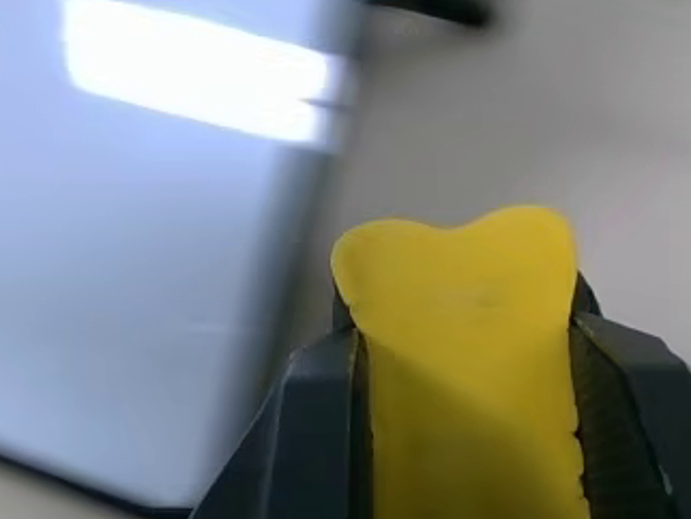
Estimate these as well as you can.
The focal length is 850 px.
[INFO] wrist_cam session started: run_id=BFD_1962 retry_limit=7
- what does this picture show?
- A close-up of a yellow piece between dark gripper parts, with a shiny pale panel and a grey surface out of focus behind it.
- camera to the spot located at [464, 468] distance pls
I need it in centimetres.
- 8.8 centimetres
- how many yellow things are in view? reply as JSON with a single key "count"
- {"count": 1}
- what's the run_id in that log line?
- BFD_1962
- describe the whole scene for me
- A yellow piece with a wavy top edge sits between dark gripper parts at the bottom of the frame. To the left is a blurry, pale bluish surface with a bright white reflection on it. The background is a plain greyish surface, with a dark blurry object at the top edge.
